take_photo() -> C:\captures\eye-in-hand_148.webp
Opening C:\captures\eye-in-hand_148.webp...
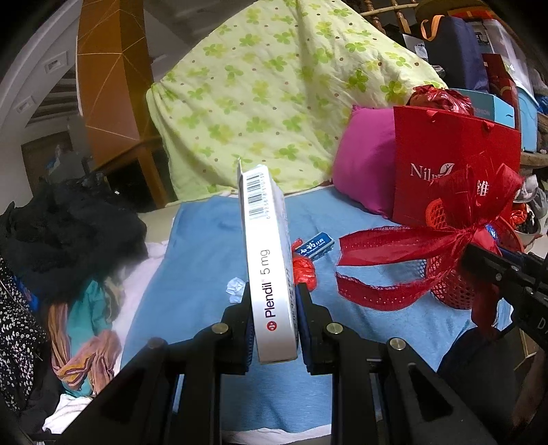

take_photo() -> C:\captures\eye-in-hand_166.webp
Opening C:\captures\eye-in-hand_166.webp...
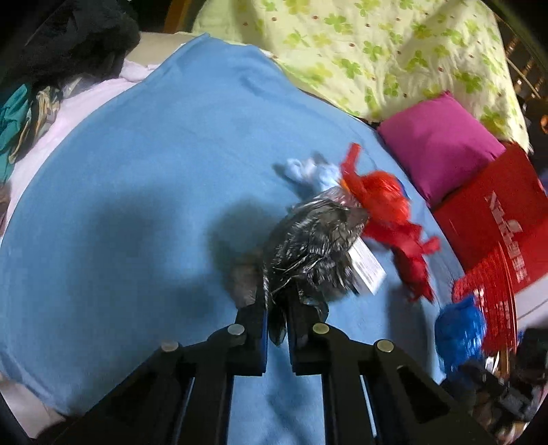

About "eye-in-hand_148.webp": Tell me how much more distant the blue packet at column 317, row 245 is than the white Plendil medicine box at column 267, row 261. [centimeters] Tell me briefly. About 38.1 centimetres further away.
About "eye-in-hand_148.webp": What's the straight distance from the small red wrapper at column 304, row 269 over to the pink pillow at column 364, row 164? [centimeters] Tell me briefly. That's roughly 40.2 centimetres.
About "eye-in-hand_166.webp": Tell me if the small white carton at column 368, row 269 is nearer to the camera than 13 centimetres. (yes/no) No
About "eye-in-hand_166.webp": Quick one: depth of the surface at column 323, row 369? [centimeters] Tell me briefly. It's 6.4 centimetres away.
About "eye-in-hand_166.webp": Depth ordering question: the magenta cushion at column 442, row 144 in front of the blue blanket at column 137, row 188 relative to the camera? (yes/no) No
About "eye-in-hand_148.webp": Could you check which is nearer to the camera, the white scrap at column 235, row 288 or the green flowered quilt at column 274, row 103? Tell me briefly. Closer: the white scrap
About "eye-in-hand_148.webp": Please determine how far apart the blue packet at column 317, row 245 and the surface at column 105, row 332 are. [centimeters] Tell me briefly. It's about 58.0 centimetres.
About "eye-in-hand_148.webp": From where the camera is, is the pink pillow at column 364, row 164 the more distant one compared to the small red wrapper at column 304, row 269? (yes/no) Yes
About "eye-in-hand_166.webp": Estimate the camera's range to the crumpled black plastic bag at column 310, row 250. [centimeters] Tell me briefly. Approximately 12.2 centimetres.
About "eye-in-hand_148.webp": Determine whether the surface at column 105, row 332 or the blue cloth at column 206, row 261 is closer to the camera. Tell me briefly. Going with the surface at column 105, row 332.
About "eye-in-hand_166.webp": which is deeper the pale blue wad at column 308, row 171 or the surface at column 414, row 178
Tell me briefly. It would be the surface at column 414, row 178.
